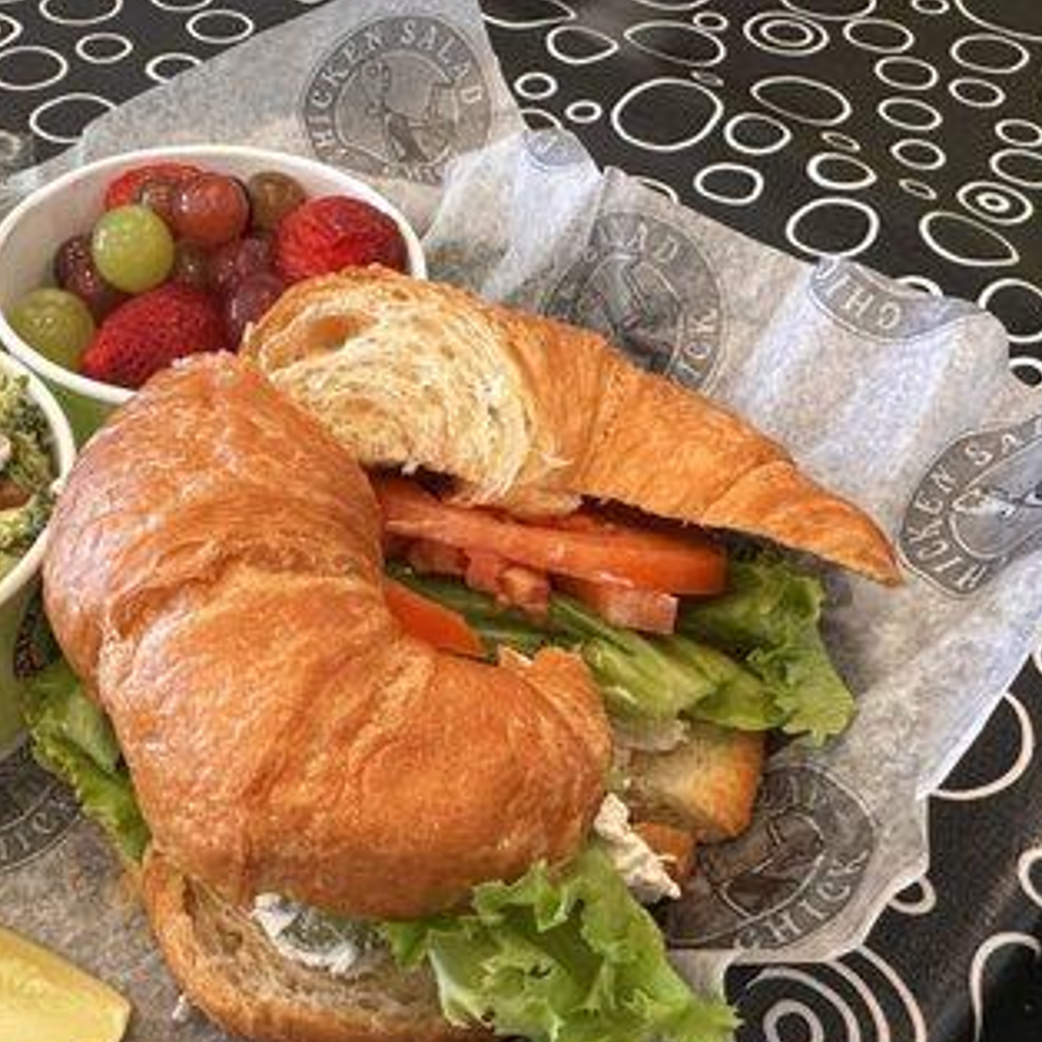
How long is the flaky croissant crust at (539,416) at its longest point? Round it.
roughly 5 in
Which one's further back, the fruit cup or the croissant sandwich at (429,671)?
the fruit cup
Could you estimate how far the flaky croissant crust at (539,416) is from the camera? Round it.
roughly 15 in
